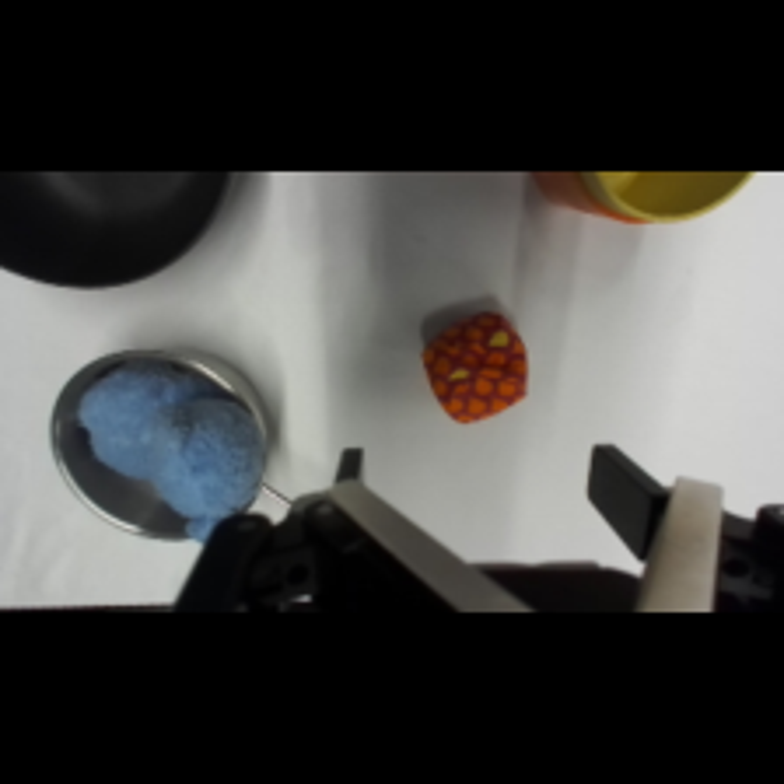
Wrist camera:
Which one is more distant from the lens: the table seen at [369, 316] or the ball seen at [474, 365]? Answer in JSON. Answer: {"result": "table"}
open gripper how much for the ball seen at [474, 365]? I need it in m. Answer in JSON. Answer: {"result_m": 0.060}
